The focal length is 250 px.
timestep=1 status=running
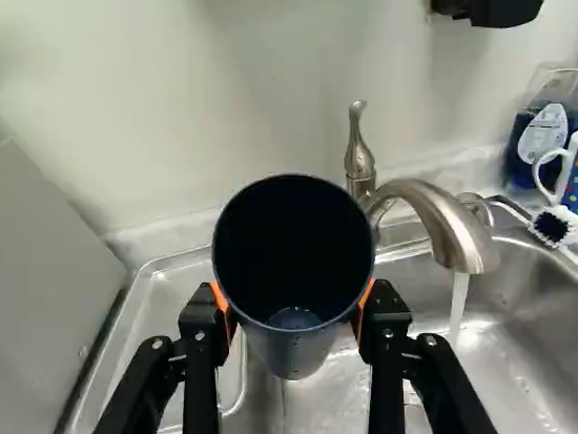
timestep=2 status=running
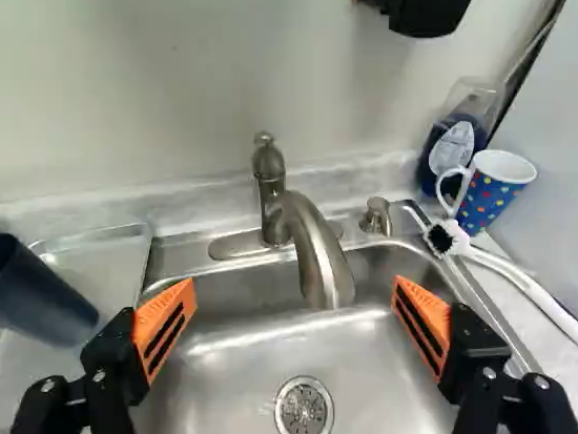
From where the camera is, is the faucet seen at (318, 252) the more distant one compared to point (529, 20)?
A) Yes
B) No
B)
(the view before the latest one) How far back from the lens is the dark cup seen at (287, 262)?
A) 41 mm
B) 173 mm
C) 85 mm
B)
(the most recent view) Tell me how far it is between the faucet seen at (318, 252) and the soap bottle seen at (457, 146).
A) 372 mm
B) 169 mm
A)
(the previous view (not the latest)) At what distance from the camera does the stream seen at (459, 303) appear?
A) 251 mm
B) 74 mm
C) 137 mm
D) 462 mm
A)
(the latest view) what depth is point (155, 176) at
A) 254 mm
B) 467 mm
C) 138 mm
B)
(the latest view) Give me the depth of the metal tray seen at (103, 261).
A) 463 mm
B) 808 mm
A)
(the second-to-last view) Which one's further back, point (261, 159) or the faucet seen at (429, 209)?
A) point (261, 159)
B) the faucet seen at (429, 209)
A)
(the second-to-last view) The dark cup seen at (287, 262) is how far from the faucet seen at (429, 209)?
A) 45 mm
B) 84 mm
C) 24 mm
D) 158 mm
D)
